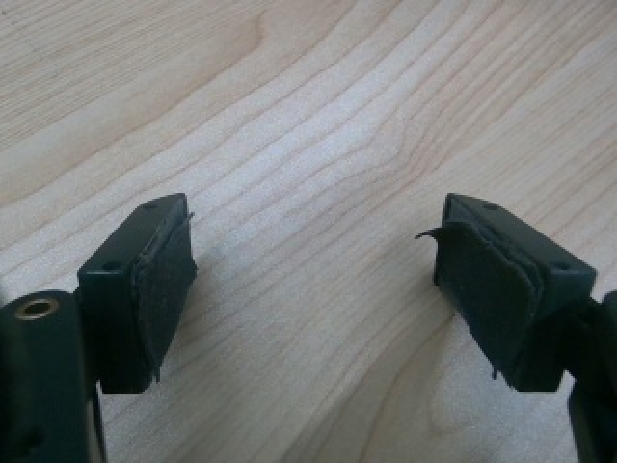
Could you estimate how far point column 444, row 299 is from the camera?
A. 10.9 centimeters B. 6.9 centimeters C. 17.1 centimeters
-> A.
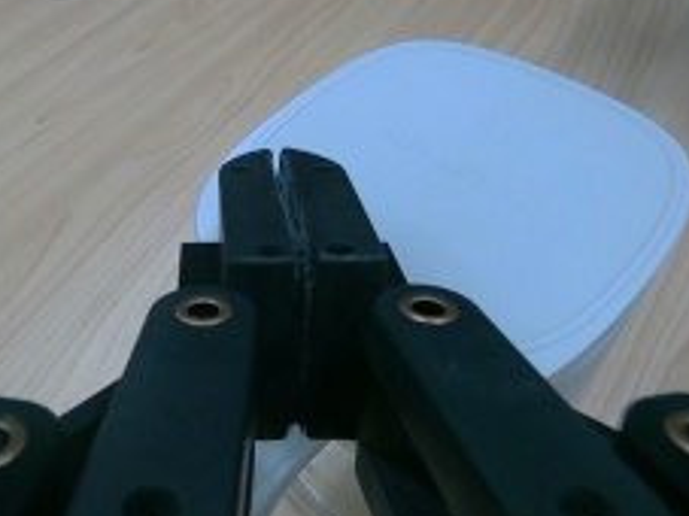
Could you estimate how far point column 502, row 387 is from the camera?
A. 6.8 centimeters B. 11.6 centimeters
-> A.
